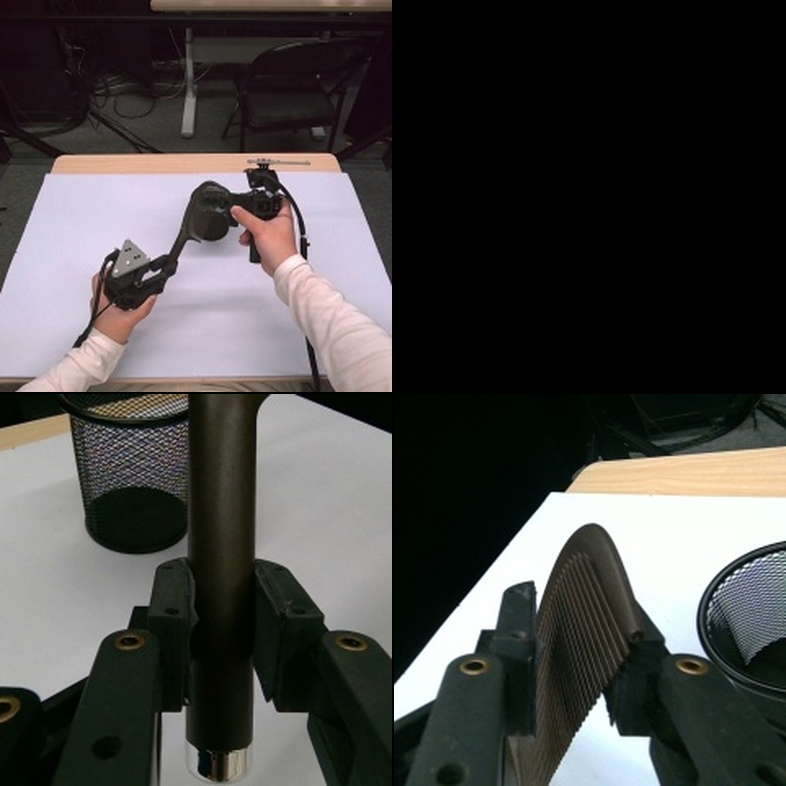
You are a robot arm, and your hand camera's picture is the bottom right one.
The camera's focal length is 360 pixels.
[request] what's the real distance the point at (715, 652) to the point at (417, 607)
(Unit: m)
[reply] 1.172 m.
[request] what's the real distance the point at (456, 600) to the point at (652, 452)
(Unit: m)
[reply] 0.971 m.
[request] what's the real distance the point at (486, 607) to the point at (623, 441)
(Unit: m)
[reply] 1.233 m.
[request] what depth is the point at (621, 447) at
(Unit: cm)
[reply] 152.6 cm.
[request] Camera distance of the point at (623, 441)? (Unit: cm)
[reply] 150.1 cm.
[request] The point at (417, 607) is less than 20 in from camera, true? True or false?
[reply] False.
